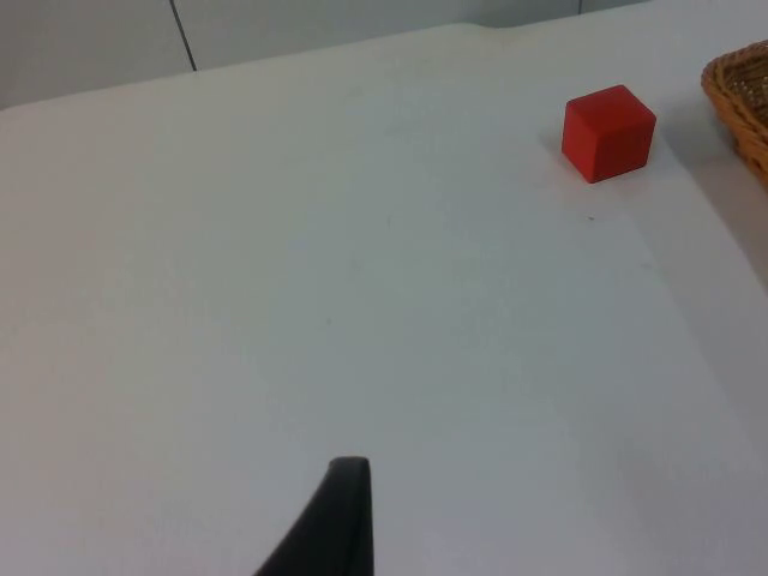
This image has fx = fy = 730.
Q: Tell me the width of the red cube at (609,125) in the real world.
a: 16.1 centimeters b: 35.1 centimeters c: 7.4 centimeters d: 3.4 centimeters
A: c
